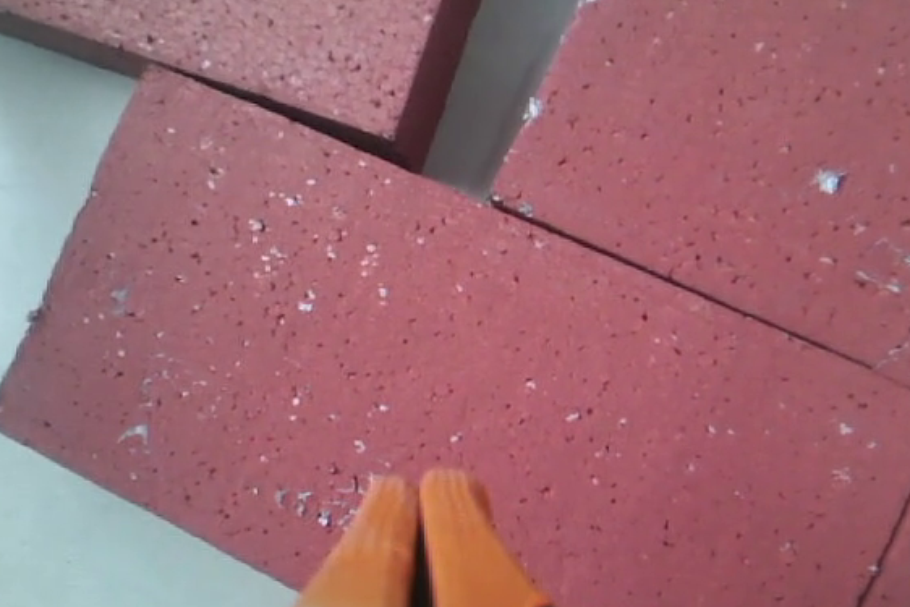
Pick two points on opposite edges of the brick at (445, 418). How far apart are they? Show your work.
Actual size: about 23.6 cm
Endpoints: (62, 254), (857, 596)
Size in pixels = sqrt((857 - 62)^2 + (596 - 254)^2) = 865 px
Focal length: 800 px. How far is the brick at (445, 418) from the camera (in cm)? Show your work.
Depth = focal length * actual size / size in pixels = 800 * 23.6 / 865 = 21.8 cm
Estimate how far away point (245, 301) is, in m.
0.229
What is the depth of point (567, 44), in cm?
21.9
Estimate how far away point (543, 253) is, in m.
0.217
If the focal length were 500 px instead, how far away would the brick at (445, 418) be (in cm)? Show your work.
Depth = focal length * actual size / size in pixels = 500 * 23.6 / 865 = 13.6 cm
